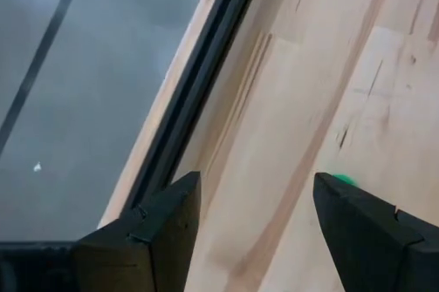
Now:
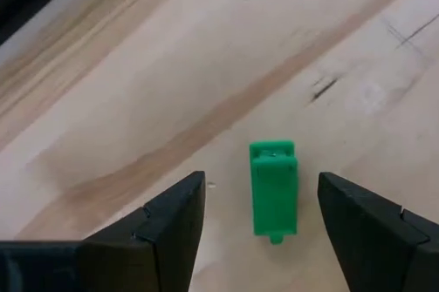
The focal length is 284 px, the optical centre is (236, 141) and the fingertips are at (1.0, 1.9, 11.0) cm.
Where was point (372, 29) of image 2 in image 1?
[348, 95]
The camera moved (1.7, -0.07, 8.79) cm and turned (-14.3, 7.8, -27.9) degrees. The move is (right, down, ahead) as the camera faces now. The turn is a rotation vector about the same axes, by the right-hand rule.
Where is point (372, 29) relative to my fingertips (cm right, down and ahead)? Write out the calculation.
Match in image 1: (348, 95)
Lens distortion: small
With the camera's turn undone = (348, 95) rotated by (14.3, -7.8, 27.9) degrees = (336, 75)
Shift in y = 75 − 29 = 46 px
Pixels from centre = 75 − 141 = -66 px
Depth = (focal length × move down − pixels from centre × move ahead) ÷ shift = (284 × (-0.07) − (-66) × 8.79) ÷ 46 = (-19.88 − (-580.14)) ÷ 46 = 560.26 ÷ 46 = 12.2 cm
Right of the camera = (x − centre x) × depth ÷ focal length = (372 − 236) × 12.2 ÷ 284 = 5.8 cm
Down from the camera = (y − centre y) × depth ÷ focal length = (29 − 141) × 12.2 ÷ 284 = -4.8 cm
Offset = (right, down, depth) − fingertips = (5.8, -4.8, 12.2) − (1.0, 1.9, 11.0) = (4.8, -6.7, 1.2) cm
Between the fingers? no
